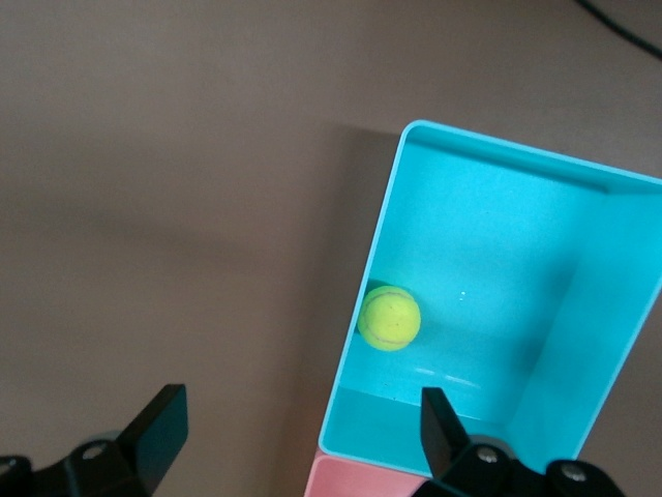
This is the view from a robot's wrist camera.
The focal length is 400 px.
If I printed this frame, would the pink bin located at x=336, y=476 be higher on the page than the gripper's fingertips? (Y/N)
N
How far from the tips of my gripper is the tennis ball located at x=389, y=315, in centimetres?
22.5 cm
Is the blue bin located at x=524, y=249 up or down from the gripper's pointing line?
up
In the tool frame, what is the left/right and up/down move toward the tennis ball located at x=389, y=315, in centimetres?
6.6 cm to the right, then 2.7 cm down
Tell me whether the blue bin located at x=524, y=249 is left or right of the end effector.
right
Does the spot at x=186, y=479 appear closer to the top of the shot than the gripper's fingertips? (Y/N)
N
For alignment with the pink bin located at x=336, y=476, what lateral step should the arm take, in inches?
0.7 in to the right
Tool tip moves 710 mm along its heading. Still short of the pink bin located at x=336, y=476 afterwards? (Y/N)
N
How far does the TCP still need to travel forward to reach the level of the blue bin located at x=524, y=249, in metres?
0.256 m
